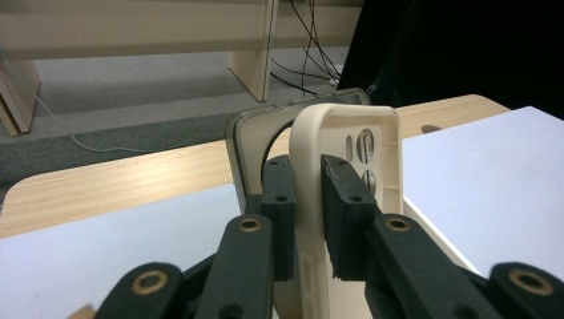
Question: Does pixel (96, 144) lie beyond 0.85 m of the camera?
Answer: Yes

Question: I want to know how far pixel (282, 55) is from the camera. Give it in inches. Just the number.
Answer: 87.4

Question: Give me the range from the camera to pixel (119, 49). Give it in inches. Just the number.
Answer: 50.8

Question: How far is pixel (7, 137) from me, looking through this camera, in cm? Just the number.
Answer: 128.1

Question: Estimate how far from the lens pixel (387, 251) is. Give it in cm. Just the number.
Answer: 6.3

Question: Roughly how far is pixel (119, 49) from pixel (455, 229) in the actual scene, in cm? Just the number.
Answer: 146.7

